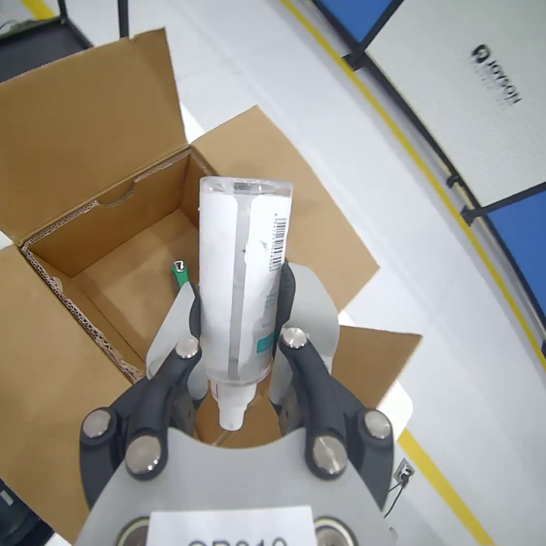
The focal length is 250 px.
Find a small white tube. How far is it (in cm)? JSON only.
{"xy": [243, 216], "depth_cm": 9.2}
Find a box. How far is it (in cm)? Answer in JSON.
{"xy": [75, 156], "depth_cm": 24.0}
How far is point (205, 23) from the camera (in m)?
1.462
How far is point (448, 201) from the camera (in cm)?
193.2
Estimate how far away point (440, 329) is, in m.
1.604
